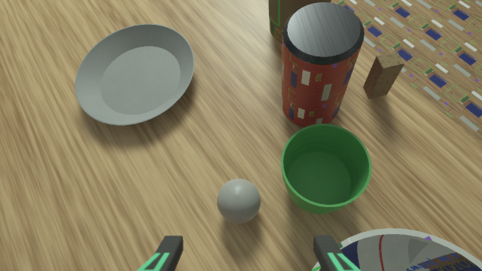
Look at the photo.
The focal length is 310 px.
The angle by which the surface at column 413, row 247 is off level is 68°.
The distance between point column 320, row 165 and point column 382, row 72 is 0.112 metres.
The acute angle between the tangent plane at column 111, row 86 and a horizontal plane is 0°.
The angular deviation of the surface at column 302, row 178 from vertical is 90°.
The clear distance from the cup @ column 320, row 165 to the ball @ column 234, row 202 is 0.026 metres.
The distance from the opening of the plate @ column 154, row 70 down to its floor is 0.018 metres.
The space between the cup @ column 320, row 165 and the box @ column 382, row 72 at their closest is 0.079 metres.
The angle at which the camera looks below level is 64°.
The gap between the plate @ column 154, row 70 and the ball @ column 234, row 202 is 0.115 metres.
